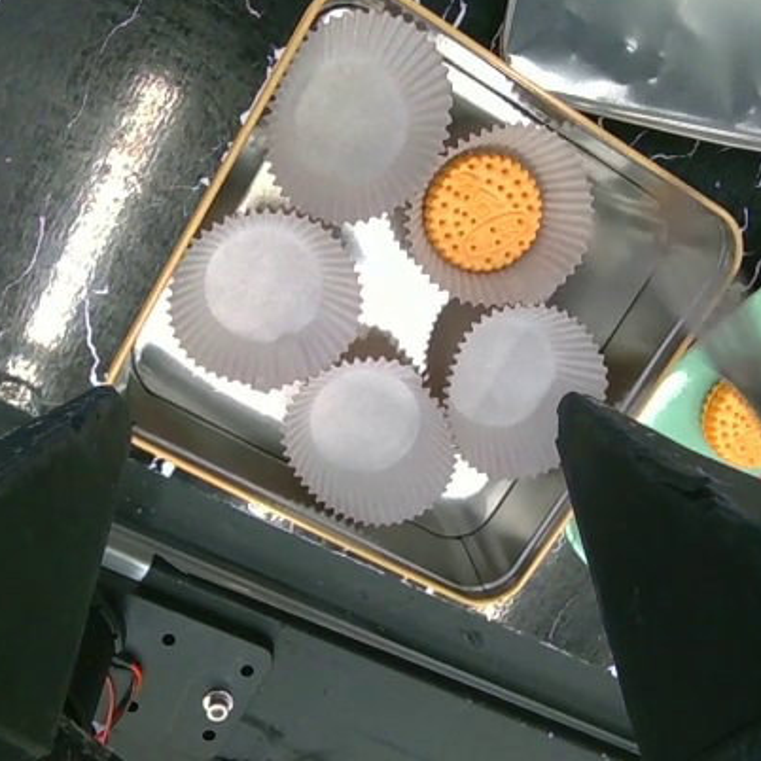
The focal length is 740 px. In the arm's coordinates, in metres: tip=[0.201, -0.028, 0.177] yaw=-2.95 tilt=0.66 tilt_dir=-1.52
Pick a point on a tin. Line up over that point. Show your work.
Tin: at (654, 281)
Spot straight below the gripper: (311, 282)
Gap right in the image: about 0.150 m
Gap up in the image: about -0.003 m
Image right, in the arm's axes = (cos(yaw), sin(yaw)) = (cos(-2.95), sin(-2.95)) = (-0.982, -0.190)
Image up, in the arm's axes = (-sin(yaw), cos(yaw)) = (0.190, -0.982)
Move = gap right * image right + gap up * image up = 0.150 * (-0.982, -0.190) + (-0.003) * (0.190, -0.982) = (-0.148, -0.026) m
Target = tip + move = (0.201, -0.028) + (-0.148, -0.026) = (0.053, -0.054) m
Length of the move = sqrt((-0.148)^2 + (-0.026)^2) = 0.150 m
Lined up before moving (within 0.02 m)? 0.150 >= 0.02, so no
